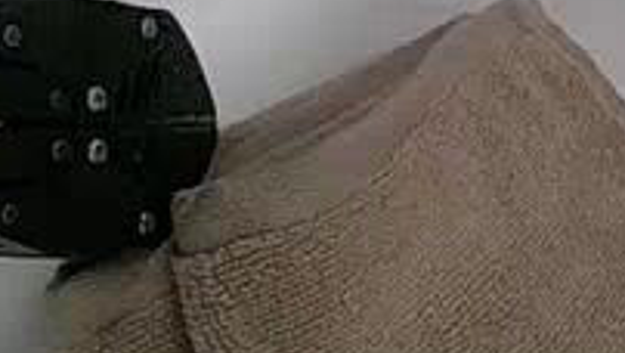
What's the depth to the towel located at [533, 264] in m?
0.222 m

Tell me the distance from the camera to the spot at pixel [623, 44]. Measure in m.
0.294 m

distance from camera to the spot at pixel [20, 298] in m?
0.194 m

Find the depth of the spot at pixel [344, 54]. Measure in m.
0.253 m

